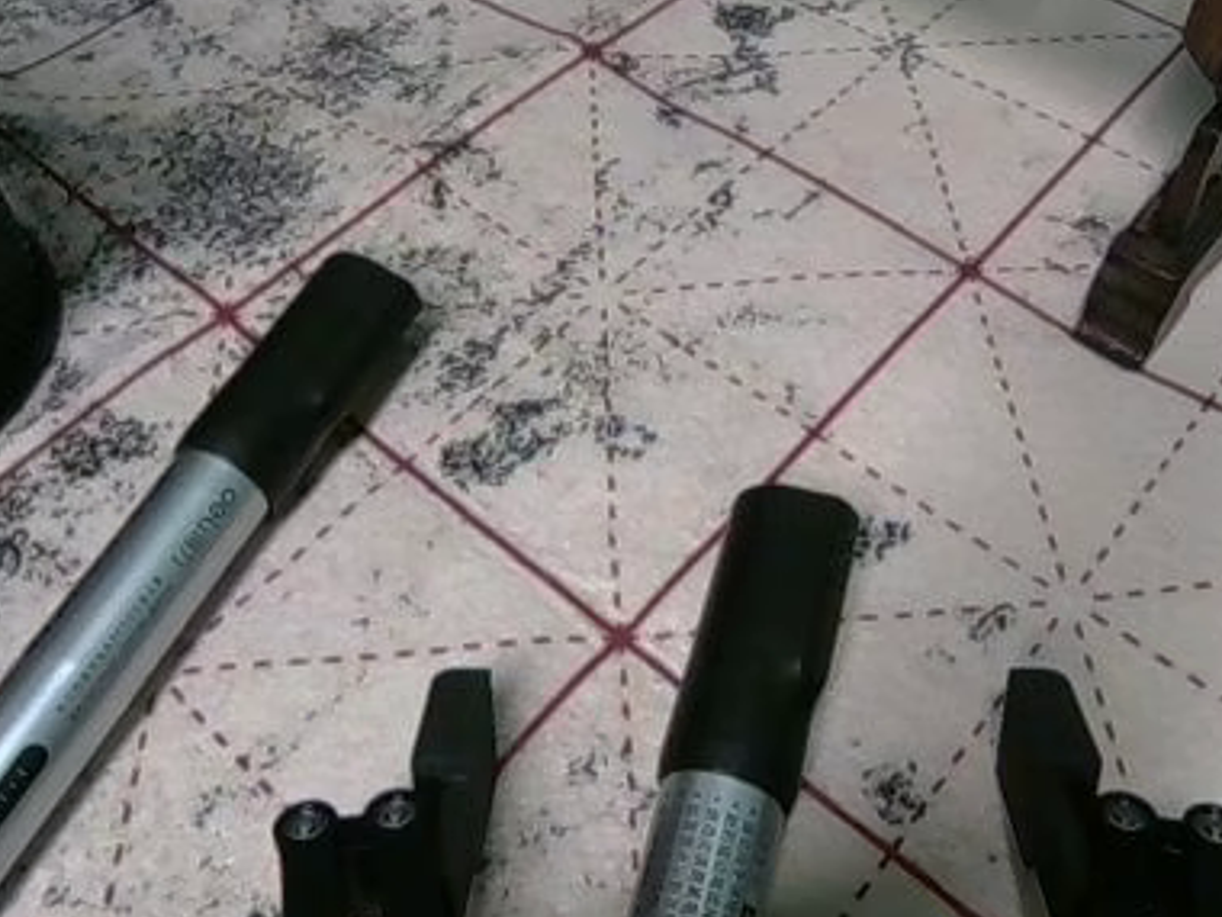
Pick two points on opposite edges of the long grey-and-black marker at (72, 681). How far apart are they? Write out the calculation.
Real span ≈ 1.5 cm
Opposite edges: (28, 648), (118, 716)
Apparent span = sqrt((118 - 28)^2 + (716 - 648)^2) = 113 px
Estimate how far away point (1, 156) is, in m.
0.264
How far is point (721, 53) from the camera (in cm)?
28.7
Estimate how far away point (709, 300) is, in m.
0.237
